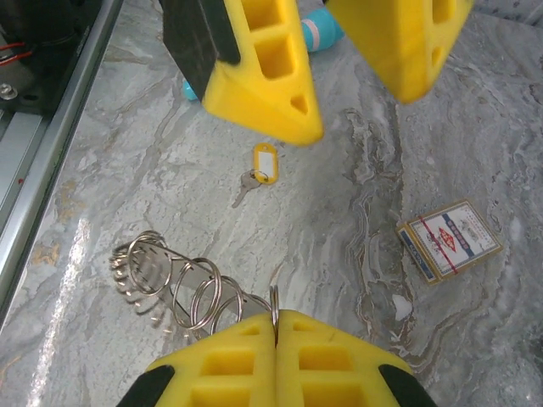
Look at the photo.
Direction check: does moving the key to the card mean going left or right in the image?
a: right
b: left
a
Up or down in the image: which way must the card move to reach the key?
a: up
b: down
a
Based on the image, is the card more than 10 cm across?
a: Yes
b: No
b
